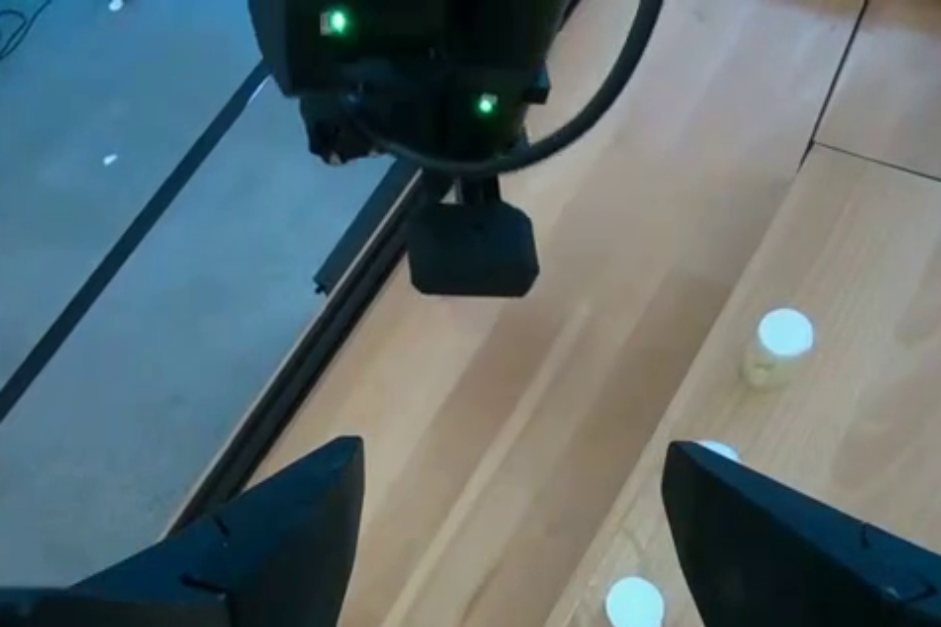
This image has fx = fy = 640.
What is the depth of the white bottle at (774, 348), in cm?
32.7
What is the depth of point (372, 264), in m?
0.512
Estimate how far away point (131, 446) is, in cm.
149.4
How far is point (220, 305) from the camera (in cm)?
159.3
